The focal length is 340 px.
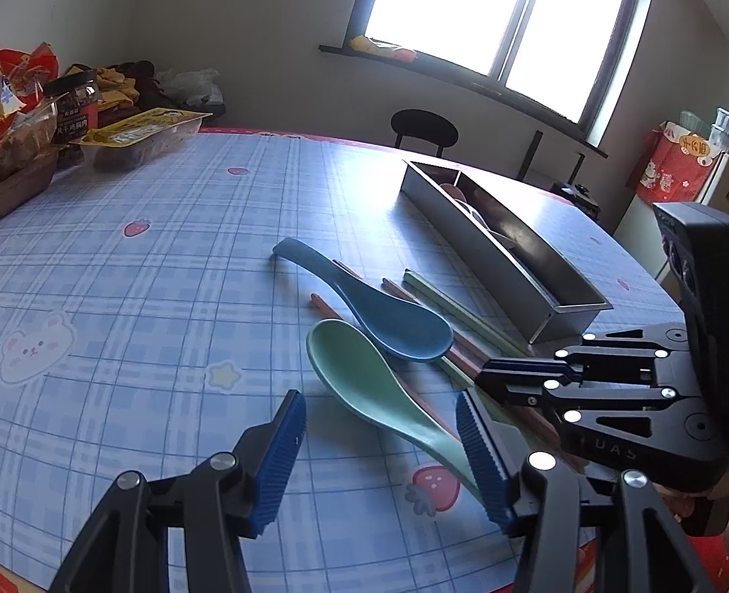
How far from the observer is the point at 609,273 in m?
0.42

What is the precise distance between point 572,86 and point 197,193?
1.93 meters

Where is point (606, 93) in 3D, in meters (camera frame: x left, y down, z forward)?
(-1.333, -1.179, 1.258)

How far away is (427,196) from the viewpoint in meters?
0.36

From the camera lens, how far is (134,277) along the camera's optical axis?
0.19 m

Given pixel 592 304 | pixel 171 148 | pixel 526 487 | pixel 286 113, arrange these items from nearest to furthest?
pixel 526 487 < pixel 592 304 < pixel 171 148 < pixel 286 113

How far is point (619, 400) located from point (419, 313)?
0.408ft

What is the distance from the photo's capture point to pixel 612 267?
448mm

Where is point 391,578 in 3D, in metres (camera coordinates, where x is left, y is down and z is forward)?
(-0.009, 0.113, 0.099)

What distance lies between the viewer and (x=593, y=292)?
0.830 ft

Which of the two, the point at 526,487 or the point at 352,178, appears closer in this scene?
the point at 526,487

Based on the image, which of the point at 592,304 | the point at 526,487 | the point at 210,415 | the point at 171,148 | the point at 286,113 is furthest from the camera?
the point at 286,113

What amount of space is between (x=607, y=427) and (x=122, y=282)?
28.9 centimetres

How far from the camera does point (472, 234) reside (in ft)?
0.96

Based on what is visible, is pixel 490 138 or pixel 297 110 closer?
pixel 297 110

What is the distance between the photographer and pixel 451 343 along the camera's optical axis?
18.6 cm

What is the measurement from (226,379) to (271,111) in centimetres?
122.6

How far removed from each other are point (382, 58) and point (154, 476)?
4.418 ft

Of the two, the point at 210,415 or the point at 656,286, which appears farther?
the point at 656,286

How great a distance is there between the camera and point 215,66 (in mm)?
926

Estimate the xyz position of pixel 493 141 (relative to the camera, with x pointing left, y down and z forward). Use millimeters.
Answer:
(-574, -714, 1335)

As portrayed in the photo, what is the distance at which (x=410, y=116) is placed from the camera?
106.4cm

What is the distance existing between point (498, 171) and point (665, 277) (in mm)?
1098
